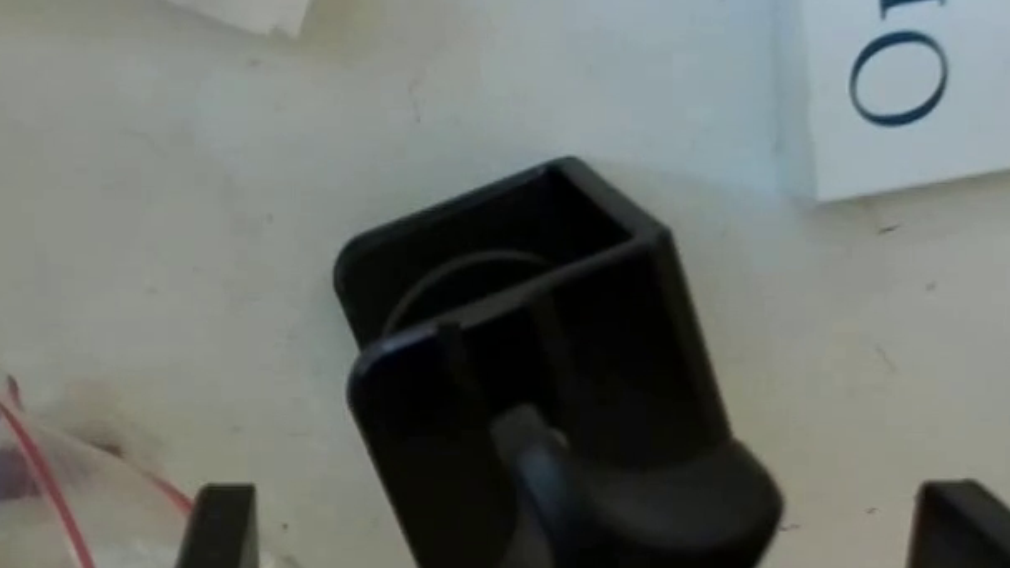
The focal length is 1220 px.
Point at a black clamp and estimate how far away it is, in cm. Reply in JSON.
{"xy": [587, 502], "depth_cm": 13.5}
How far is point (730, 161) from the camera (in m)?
0.245
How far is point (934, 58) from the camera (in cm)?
22.7
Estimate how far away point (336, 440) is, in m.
0.263
